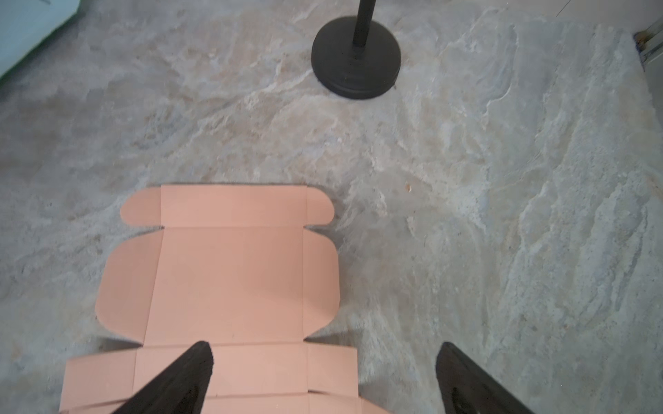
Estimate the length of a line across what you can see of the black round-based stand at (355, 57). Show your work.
True size ≈ 11.2 cm
Edges: (335, 18), (376, 97)
Size in pixels = √((376 − 335)² + (97 − 18)²) = 89 px
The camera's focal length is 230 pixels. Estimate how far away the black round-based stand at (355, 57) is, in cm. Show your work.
Depth = focal length × true size ÷ size in pixels = 230 × 11.2 ÷ 89 = 28.9 cm
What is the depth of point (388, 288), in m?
0.233
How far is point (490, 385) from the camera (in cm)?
6.9
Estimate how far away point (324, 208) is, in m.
0.246
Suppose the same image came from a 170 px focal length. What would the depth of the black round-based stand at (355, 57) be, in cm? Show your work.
Depth = focal length × true size ÷ size in pixels = 170 × 11.2 ÷ 89 = 21.4 cm
